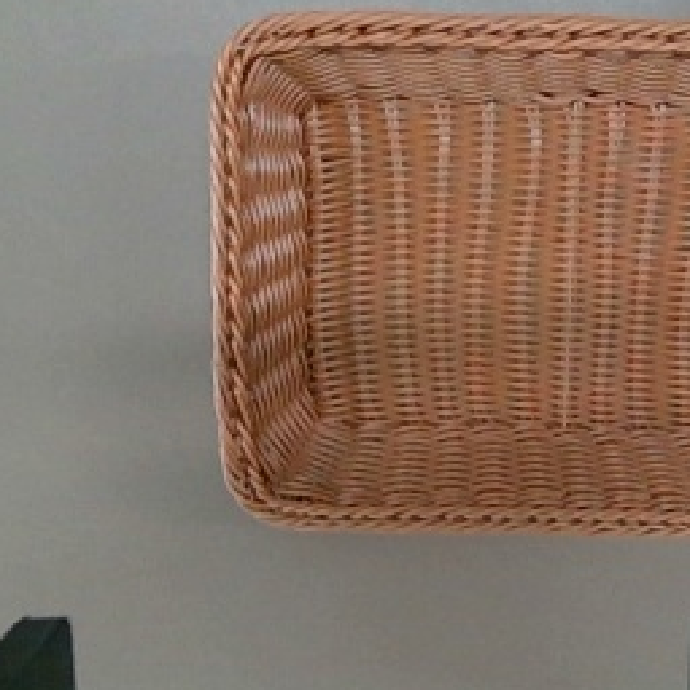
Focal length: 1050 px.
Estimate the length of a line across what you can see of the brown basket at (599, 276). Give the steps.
True size ≈ 23.9 cm
Edge pixels: (578, 533), (587, 18)
Apparent size = √((587 − 578)² + (533 − 18)²) = 515 px
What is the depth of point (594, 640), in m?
0.573
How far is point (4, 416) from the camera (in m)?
0.556
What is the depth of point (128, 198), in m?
0.540
